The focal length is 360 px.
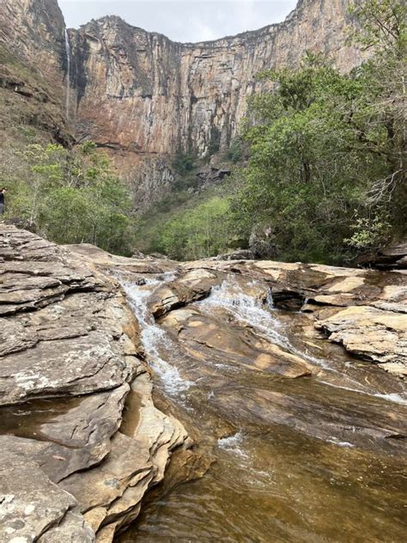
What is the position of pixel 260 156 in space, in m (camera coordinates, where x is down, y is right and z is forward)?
(-6.69, 3.33, 21.09)

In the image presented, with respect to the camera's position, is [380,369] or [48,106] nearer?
[380,369]

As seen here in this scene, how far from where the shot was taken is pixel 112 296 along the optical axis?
1093cm

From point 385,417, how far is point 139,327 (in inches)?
251

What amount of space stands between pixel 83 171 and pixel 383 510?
4727 centimetres

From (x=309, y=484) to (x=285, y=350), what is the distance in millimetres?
5209

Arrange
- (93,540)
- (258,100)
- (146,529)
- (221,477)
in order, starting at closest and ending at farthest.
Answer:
(93,540) < (146,529) < (221,477) < (258,100)

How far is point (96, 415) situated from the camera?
15.9 feet

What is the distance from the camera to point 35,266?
10.1 metres

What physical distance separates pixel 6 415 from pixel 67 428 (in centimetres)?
86

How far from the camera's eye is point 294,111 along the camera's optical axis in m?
23.3

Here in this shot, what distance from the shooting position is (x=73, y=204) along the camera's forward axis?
30484 millimetres

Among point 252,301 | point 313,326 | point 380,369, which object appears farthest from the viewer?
point 252,301

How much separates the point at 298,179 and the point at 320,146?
4350mm

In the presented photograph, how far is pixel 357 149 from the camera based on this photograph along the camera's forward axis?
17438 millimetres

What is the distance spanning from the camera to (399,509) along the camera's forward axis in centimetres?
444

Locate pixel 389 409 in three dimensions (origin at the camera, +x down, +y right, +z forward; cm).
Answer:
(271, 366, 711)

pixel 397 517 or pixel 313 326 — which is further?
pixel 313 326

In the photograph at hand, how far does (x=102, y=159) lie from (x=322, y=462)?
50.4 m

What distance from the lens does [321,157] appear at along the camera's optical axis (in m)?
19.5

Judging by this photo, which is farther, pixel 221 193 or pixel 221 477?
pixel 221 193

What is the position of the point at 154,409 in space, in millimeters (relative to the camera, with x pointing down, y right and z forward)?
(2157, -773, 5660)

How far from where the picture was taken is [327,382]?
8.41 meters
